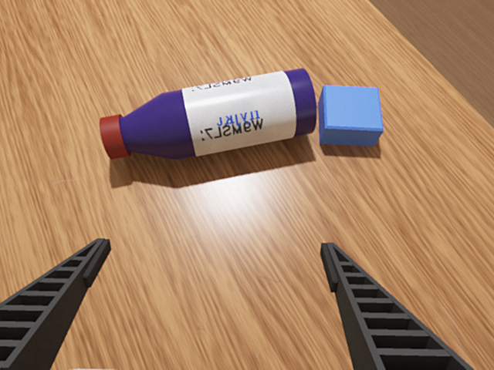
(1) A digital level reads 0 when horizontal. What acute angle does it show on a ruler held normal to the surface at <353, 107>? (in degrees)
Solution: 90°.
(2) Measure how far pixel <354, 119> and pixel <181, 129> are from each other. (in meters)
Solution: 0.124 metres.
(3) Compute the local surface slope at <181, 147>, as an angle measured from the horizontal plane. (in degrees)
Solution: 74°.
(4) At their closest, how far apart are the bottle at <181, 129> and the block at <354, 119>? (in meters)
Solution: 0.008 metres.
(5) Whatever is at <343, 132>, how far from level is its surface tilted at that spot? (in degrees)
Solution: 89°.
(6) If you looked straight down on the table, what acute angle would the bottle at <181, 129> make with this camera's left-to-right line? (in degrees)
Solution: 13°.
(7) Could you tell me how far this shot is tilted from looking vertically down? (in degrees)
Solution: 25°.
